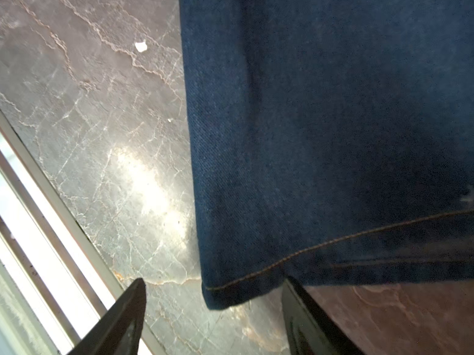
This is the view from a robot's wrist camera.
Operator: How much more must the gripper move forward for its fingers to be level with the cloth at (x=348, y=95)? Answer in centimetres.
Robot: 6.4 centimetres
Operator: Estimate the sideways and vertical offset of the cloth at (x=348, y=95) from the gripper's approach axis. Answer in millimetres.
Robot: Right 82 millimetres, up 72 millimetres
